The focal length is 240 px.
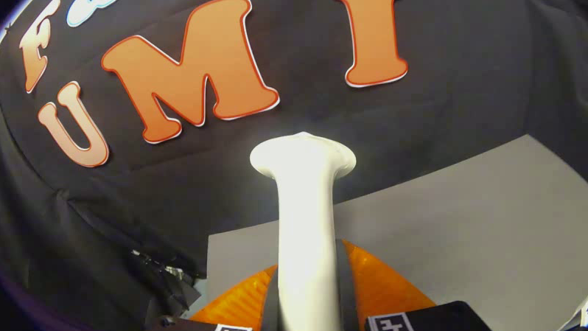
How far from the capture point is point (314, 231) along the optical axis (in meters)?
0.125

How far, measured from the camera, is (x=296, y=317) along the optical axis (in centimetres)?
8.5

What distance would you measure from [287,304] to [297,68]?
496mm

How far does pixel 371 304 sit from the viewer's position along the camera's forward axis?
0.078 metres

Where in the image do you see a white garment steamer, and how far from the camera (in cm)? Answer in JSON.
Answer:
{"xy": [306, 240], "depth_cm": 12.1}

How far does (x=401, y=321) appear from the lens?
5.9 centimetres

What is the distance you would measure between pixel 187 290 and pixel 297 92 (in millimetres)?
1401

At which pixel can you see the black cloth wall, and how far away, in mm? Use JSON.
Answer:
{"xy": [497, 55], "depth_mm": 428}

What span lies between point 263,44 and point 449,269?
519 mm

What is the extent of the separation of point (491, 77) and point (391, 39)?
358 mm

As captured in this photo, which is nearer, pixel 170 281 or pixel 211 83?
pixel 211 83

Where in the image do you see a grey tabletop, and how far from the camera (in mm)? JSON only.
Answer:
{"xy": [497, 240], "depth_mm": 169}

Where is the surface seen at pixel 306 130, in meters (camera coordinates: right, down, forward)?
(0.031, -0.098, 0.588)

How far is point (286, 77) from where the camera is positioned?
49.0 cm

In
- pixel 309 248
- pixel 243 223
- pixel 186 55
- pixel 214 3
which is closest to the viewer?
pixel 309 248

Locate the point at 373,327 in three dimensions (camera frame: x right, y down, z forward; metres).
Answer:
(0.025, 0.061, 0.059)

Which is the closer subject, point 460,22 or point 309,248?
point 309,248

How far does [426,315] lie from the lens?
0.059 meters

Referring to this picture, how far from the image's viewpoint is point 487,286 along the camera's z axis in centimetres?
13.7

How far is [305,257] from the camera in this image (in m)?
0.113
